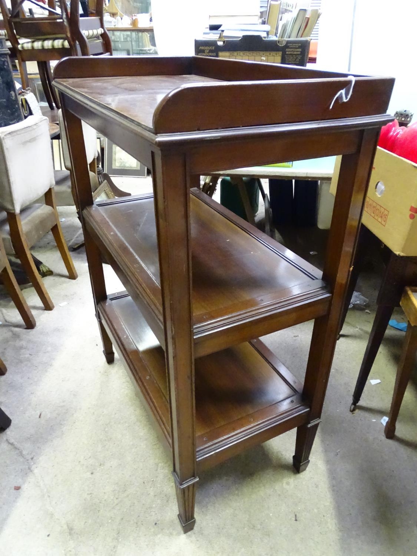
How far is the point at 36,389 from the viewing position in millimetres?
1380

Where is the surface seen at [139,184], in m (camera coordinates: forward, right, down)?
(3.11, -0.56, -0.76)

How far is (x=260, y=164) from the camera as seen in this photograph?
1.89 feet

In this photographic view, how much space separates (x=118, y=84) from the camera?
888 mm

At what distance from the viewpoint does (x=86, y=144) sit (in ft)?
6.30

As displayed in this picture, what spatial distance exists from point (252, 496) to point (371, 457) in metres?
0.38

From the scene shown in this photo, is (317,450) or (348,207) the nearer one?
(348,207)

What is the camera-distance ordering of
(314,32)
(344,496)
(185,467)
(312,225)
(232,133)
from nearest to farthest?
(232,133)
(185,467)
(344,496)
(312,225)
(314,32)

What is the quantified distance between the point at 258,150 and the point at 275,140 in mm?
31

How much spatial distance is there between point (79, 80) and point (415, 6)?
1550mm

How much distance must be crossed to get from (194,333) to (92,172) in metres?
1.76

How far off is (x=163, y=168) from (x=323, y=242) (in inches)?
77.8

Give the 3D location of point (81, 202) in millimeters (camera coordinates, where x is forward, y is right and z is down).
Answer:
(1175, -392, -232)

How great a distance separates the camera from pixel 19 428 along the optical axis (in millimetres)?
1244

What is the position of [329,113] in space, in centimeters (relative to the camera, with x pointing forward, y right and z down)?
(56, 18, -24)

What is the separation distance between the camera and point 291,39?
1636mm

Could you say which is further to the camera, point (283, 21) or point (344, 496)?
point (283, 21)

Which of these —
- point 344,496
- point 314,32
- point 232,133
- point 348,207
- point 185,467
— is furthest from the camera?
point 314,32

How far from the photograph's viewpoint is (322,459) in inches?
44.6

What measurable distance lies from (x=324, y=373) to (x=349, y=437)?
44 centimetres

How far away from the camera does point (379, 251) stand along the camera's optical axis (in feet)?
5.41

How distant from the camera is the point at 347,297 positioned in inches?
56.4

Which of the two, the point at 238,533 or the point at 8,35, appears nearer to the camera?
the point at 238,533
